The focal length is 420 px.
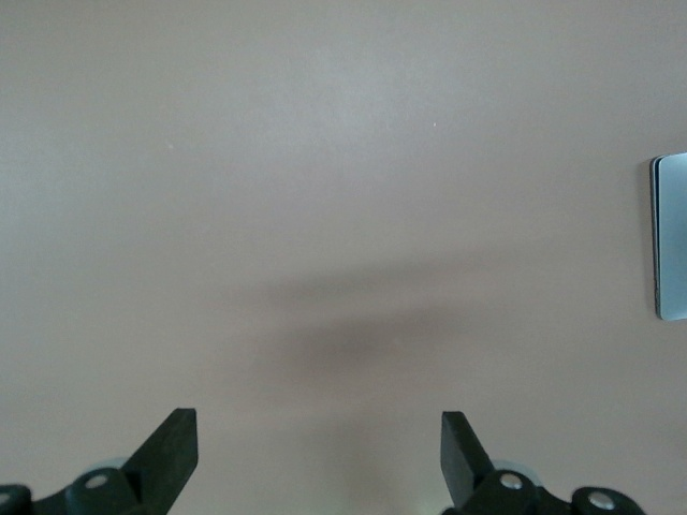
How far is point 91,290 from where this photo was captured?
21.91 inches

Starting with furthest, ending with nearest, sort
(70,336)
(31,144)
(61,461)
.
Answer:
(61,461)
(70,336)
(31,144)

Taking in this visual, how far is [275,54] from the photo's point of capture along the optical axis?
49.0cm

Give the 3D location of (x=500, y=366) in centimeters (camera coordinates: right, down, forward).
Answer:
(20.7, 14.0, 55.7)

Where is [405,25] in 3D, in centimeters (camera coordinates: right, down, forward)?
(6.8, -27.5, 47.8)

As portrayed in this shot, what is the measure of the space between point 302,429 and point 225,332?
0.176 m

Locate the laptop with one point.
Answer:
[673,237]

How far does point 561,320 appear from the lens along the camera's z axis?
1.778 ft

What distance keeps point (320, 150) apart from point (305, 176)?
3.6 cm

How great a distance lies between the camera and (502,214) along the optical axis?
1.698ft

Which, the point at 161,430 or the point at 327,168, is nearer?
the point at 161,430

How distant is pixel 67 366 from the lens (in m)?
0.580

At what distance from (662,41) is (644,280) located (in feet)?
0.926

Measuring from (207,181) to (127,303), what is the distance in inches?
7.92

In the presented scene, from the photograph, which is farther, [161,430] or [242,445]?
[242,445]

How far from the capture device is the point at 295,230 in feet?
1.741

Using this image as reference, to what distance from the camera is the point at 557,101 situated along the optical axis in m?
0.489

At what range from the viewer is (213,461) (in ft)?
1.972
